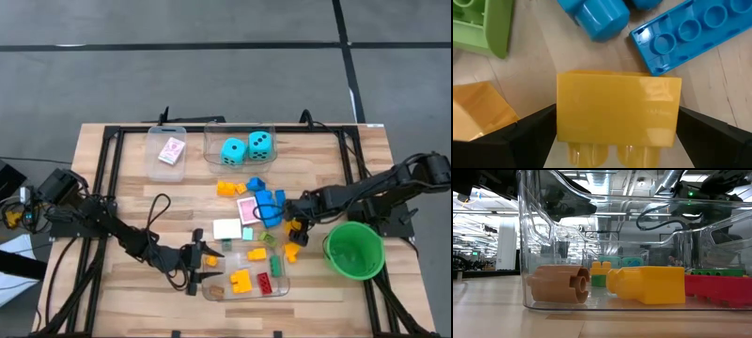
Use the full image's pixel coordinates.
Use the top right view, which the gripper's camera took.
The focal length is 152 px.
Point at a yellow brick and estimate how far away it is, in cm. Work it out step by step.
Pixel: (619, 112)
Opposite edges: (556, 118), (677, 118)
Size in the image = 677 - 556 = 121 px
True size ≈ 6.3 cm
Distance from the camera = focal length · true size / size in the image = 152 · 6.3 / 121 = 7.9 cm
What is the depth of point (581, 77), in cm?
7.7
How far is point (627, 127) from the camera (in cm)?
8.0
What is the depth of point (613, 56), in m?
0.104
